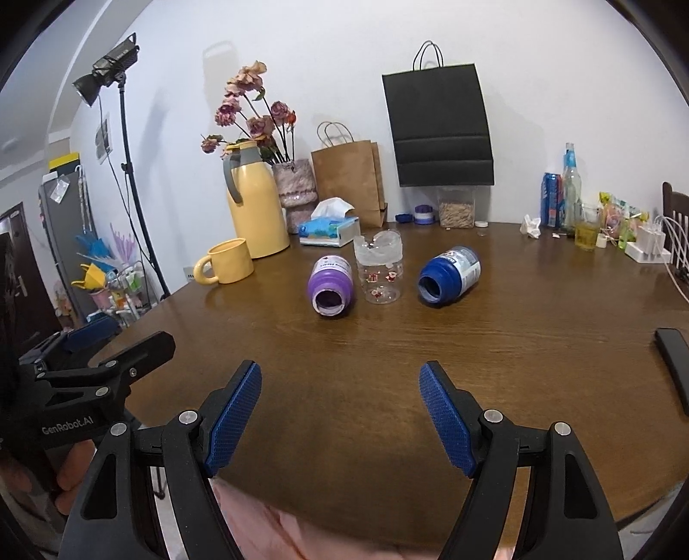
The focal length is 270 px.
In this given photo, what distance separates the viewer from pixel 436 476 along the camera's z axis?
148 mm

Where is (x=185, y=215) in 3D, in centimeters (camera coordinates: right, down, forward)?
(-78.5, -38.2, 113.9)

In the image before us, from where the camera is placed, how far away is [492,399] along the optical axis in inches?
7.70

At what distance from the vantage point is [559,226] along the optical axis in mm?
563

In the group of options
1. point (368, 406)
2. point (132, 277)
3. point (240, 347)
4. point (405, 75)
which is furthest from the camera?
point (132, 277)

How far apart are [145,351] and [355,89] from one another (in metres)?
0.84

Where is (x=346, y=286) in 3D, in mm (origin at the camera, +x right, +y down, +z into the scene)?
(7, -6, 347)

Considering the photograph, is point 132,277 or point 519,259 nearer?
point 519,259

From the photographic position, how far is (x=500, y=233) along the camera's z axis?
1.912 ft

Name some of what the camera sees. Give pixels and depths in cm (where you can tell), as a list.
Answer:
- black phone (674,366)
- blue cup (448,276): 31.5 cm
- purple cup (332,287): 33.6 cm
- clear patterned cup (380,267)

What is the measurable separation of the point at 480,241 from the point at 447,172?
0.19 meters

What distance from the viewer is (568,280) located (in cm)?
33.5

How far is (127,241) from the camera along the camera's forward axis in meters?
1.49

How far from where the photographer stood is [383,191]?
0.78 meters

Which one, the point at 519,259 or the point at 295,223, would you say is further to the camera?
the point at 295,223

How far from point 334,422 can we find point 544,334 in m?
0.26

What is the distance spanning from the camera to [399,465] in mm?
164
